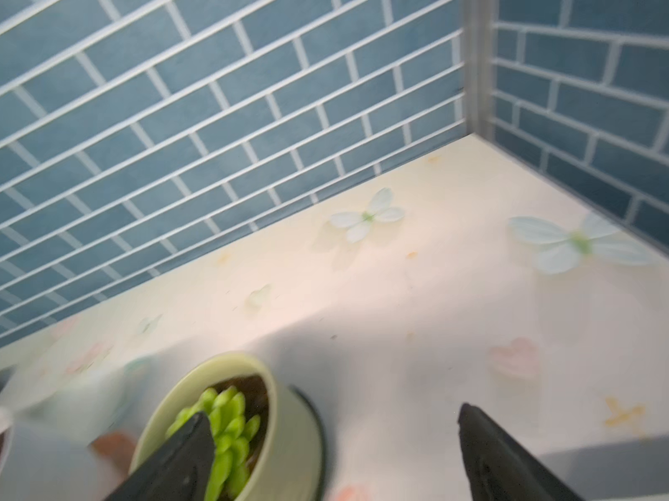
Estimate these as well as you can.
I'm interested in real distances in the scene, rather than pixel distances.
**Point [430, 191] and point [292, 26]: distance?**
27.7 cm

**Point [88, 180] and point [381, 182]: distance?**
47.8 cm

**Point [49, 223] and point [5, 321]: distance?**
30.1 cm

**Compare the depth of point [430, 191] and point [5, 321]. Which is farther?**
point [5, 321]

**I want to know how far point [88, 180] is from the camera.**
44.7 cm

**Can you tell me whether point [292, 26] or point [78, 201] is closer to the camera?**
point [292, 26]

